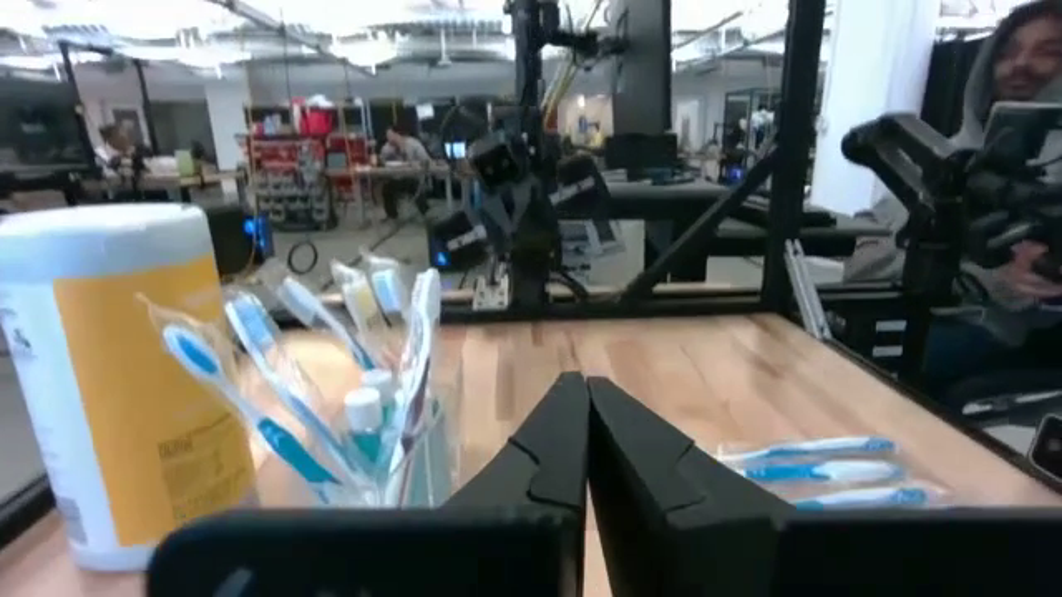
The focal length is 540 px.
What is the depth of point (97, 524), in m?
0.338
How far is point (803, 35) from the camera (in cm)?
66.6
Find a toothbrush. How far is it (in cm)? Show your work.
Location: (189, 349)
Edge pixels: (165, 326), (332, 493)
Size in pixels = √((332 − 165)² + (493 − 326)²) = 236 px
Actual size ≈ 12.7 cm
Depth = focal length × actual size ÷ size in pixels = 540 × 12.7 ÷ 236 = 29.1 cm
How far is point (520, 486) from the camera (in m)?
0.063
